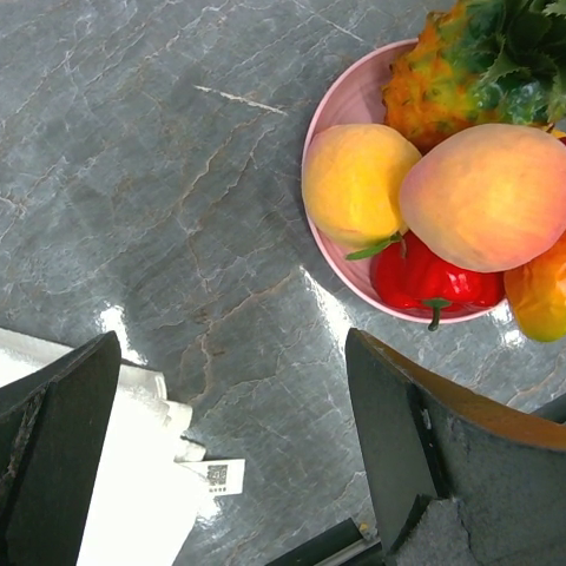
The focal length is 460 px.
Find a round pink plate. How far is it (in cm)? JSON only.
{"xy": [351, 100], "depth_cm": 32.5}
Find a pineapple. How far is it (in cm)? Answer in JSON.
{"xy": [508, 61], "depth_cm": 21.3}
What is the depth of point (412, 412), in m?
0.093
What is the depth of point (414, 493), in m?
0.092
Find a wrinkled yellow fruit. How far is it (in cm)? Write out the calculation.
Pixel: (356, 164)
Edge pixels: (343, 246), (370, 123)
Span in the image = √((370 − 343)² + (246 − 123)²) = 126 px
Real span ≈ 7.3 cm
Distance = focal length × real span / span in the image = 460 × 7.3 / 126 = 26.7 cm
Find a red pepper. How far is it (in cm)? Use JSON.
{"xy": [414, 282], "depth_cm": 28.6}
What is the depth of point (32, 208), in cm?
30.7
